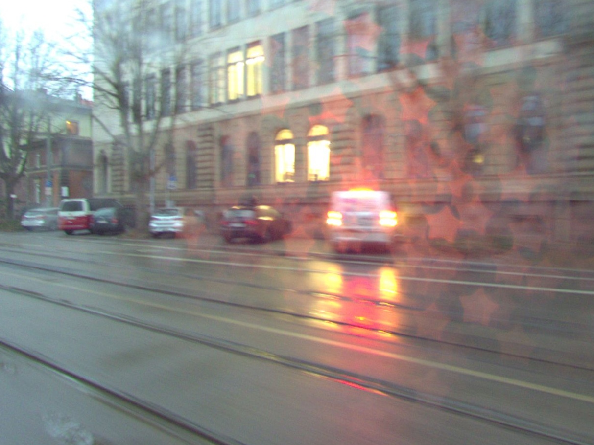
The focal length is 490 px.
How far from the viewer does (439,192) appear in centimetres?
1993

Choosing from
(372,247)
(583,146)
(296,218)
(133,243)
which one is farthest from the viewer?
(296,218)

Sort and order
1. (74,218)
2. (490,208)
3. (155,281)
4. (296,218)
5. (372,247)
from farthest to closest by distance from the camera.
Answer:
(74,218)
(296,218)
(490,208)
(372,247)
(155,281)

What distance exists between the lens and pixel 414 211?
20515mm

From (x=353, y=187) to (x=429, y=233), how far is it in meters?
4.40

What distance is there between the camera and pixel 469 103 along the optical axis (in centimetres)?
1378

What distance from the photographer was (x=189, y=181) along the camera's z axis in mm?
31584

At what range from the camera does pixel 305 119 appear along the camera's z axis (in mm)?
24369

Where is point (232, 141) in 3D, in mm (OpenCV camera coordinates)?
(-3699, -4542, 27935)

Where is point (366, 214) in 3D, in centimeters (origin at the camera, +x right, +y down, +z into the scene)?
(208, -25, 1464)

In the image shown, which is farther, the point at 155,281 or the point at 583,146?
the point at 583,146

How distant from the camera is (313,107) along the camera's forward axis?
945 inches

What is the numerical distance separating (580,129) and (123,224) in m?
21.5

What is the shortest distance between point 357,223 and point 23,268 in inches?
368

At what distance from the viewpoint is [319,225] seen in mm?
24111

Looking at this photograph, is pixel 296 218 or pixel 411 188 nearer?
pixel 411 188

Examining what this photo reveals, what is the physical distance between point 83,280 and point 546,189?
50.0 ft

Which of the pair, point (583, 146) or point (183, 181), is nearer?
point (583, 146)

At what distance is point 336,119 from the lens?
22944 mm

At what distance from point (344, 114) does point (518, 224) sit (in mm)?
9097

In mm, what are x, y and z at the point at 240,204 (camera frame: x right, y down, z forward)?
(-3171, -1019, 27374)

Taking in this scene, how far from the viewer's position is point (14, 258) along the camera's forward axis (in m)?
16.4

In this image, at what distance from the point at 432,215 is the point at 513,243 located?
4.87m
